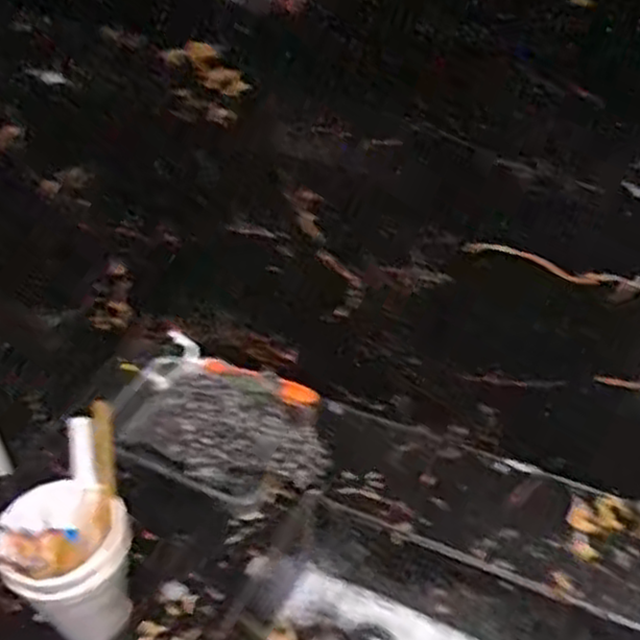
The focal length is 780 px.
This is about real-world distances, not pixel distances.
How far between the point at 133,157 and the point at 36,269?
13.0 centimetres

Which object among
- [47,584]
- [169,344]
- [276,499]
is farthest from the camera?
[169,344]

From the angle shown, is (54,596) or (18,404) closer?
(54,596)

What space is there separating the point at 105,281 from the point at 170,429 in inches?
6.97

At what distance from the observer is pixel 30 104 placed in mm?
562

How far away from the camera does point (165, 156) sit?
0.705m

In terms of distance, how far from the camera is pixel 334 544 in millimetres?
676

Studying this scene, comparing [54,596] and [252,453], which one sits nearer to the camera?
[54,596]

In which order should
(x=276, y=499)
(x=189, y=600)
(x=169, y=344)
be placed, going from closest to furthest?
1. (x=189, y=600)
2. (x=276, y=499)
3. (x=169, y=344)

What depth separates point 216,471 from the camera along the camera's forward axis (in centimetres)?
62.6

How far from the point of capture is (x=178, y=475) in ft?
2.039

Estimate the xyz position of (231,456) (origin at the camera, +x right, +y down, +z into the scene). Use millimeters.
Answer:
(-72, 110, 627)

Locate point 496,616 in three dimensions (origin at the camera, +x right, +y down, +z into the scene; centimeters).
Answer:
(14.3, 24.0, 63.9)

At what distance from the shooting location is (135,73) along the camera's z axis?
629 mm

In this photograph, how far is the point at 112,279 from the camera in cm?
74.5

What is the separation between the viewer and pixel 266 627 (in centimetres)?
67.1

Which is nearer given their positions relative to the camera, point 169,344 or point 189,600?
point 189,600

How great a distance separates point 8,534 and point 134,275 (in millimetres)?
312

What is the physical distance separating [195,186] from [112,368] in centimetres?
19.2

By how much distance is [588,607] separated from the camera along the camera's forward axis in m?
0.578

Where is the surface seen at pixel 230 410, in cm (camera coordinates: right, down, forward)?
(-7.4, 7.4, 63.5)

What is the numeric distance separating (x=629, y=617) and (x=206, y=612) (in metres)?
0.306

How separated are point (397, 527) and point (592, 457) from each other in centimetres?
16.9
